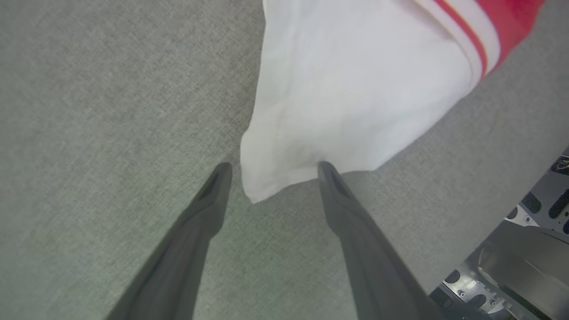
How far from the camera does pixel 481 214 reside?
132mm

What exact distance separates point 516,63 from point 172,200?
8.65 inches

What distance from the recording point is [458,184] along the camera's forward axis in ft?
0.424

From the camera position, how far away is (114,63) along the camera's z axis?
0.115 m

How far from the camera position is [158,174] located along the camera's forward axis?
0.390 feet

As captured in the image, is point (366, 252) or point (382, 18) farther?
point (382, 18)

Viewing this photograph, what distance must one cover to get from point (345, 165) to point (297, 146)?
29mm

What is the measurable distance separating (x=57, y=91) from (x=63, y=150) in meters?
0.034

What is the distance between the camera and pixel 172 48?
0.114 meters

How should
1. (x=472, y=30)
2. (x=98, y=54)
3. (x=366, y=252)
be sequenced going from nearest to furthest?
1. (x=366, y=252)
2. (x=472, y=30)
3. (x=98, y=54)

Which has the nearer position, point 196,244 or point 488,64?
point 196,244

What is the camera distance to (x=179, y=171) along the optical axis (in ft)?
0.390

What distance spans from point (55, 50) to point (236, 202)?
13.4cm

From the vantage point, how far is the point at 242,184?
0.121 metres

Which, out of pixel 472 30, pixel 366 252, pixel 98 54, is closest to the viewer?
pixel 366 252

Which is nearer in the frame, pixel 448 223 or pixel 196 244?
pixel 196 244

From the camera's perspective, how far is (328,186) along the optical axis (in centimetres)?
8.9

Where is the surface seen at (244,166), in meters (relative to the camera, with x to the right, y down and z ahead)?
(-0.020, 0.007, 0.117)

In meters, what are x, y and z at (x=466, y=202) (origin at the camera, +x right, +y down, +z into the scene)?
(0.115, 0.030, 0.131)

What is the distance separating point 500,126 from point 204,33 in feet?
0.597

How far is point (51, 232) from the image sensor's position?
122mm

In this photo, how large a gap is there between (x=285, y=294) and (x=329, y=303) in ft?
0.097

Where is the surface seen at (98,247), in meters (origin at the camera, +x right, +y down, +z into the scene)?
(-0.107, 0.055, 0.122)
